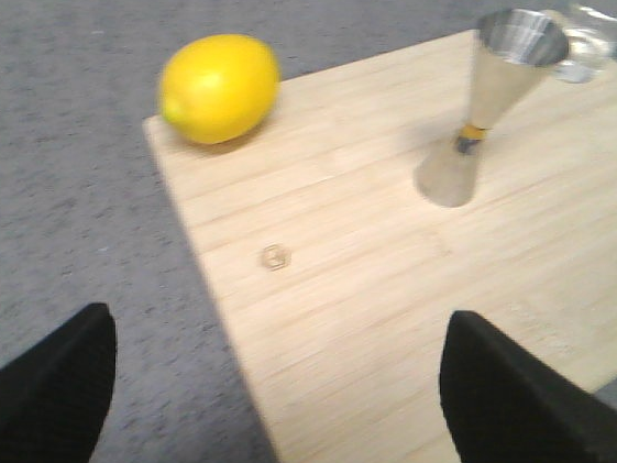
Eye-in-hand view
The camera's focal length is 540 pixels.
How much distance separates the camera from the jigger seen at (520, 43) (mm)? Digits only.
285
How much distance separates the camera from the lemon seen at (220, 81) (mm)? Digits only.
319
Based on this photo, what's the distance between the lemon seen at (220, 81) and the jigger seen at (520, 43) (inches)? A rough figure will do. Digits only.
6
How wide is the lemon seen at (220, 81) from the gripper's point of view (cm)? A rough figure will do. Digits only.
7
